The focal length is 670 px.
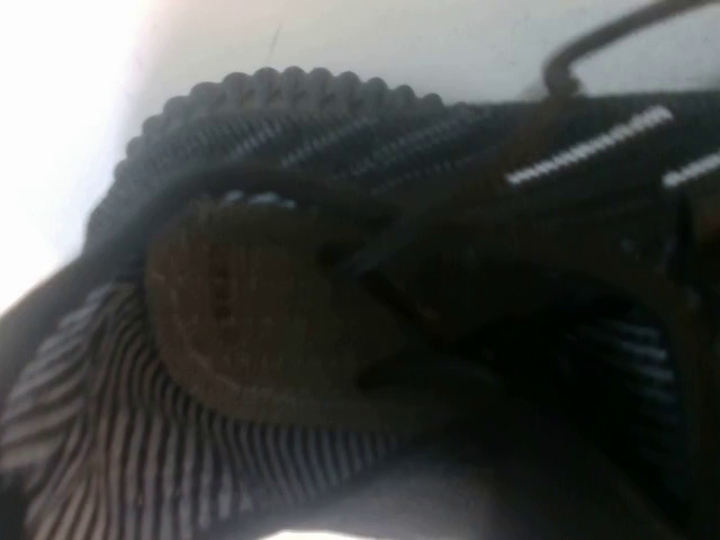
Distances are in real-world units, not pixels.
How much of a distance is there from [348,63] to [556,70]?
1.85 inches

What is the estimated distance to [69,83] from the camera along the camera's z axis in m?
0.172

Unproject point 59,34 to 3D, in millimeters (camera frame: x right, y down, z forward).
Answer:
(-72, -60, 168)

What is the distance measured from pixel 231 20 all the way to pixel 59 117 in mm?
52

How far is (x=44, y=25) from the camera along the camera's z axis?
168mm

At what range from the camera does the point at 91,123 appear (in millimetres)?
174

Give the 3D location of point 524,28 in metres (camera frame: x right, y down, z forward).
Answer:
(0.039, -0.055, 0.151)

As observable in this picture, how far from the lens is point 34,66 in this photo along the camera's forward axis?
0.562ft

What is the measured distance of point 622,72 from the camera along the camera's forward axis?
0.150 metres

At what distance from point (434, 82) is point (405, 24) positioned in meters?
0.015

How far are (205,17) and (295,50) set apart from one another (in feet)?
0.075

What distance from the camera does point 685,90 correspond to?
149mm

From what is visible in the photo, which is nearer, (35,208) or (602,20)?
(602,20)

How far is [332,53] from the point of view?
0.159 meters

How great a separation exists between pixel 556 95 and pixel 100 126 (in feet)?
0.366

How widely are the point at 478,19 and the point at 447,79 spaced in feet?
0.046

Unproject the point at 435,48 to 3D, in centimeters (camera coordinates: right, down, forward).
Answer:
(2.0, -5.2, 15.5)

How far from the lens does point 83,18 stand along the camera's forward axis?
0.545 feet

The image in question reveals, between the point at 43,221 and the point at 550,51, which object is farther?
the point at 43,221

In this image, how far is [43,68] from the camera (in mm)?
171
